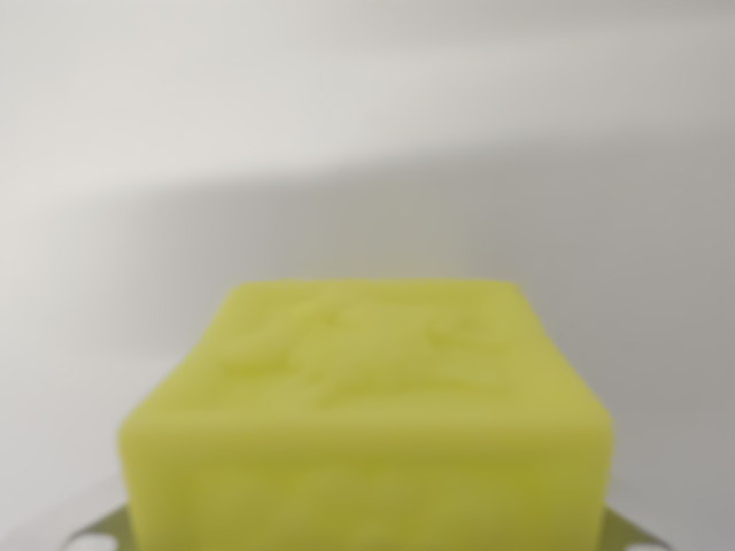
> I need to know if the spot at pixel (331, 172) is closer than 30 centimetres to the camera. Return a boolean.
True
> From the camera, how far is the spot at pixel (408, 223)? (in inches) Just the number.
5.2
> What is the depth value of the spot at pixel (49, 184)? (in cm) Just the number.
13.0
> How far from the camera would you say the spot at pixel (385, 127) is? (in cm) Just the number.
12.6
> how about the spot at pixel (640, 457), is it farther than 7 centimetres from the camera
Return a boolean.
True
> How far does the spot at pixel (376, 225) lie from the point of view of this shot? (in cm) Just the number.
13.2
